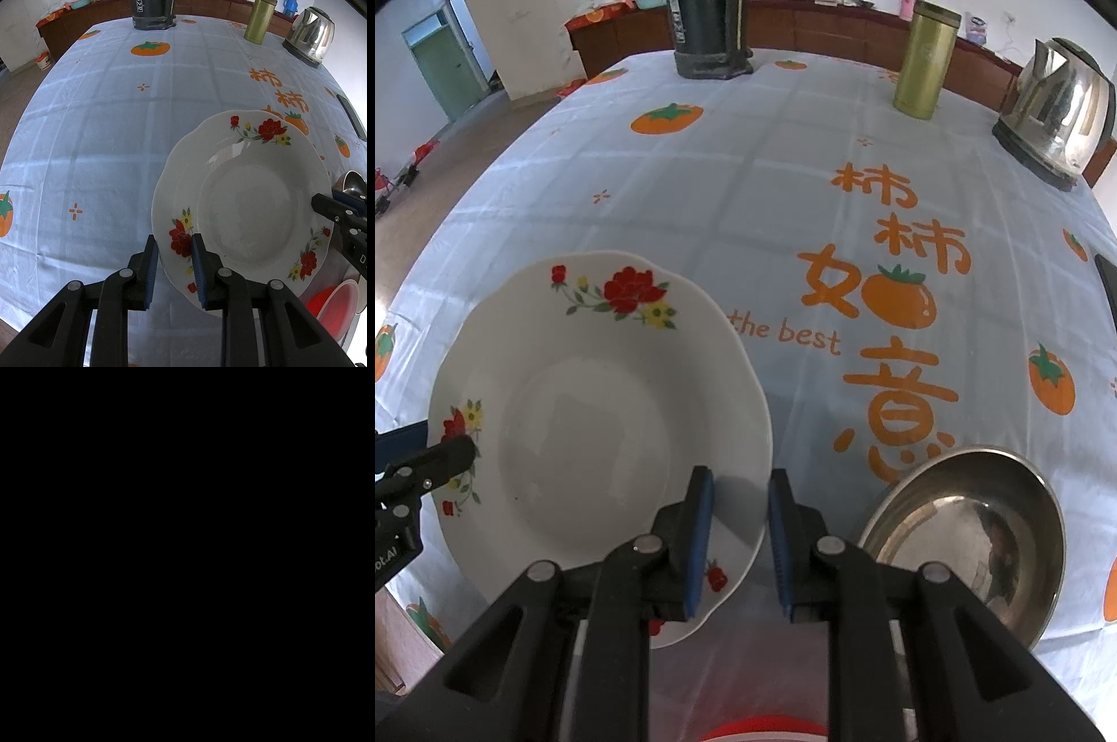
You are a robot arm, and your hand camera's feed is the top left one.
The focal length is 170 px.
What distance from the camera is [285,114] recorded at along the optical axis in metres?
0.260

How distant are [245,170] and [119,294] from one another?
0.462 feet

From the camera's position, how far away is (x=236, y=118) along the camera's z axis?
0.442 ft

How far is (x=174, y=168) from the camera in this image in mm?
124

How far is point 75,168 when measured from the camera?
7.94 inches

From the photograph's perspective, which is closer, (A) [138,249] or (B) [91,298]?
(B) [91,298]

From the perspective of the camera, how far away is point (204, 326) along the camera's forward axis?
0.149 meters

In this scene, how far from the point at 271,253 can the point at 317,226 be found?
0.058 metres

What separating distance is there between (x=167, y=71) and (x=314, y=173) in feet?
0.941

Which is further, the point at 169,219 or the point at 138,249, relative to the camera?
the point at 138,249

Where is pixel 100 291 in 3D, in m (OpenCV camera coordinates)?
(-0.035, 0.047, 0.058)

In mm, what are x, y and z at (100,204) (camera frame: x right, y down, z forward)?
(-99, 25, 189)

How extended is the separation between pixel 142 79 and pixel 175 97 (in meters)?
0.080

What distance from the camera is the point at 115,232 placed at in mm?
180

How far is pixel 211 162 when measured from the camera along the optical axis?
14.2cm

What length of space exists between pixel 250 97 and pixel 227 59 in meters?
0.133

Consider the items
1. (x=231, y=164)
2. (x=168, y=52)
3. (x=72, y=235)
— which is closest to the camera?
(x=231, y=164)

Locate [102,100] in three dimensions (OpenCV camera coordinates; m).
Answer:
(-0.133, -0.141, 0.244)

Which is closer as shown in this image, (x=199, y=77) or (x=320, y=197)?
(x=320, y=197)

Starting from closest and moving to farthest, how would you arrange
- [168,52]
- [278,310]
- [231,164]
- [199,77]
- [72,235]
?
[278,310], [231,164], [72,235], [199,77], [168,52]

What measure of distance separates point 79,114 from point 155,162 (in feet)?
0.542

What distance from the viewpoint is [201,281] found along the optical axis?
75mm

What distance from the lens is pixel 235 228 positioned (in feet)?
0.476
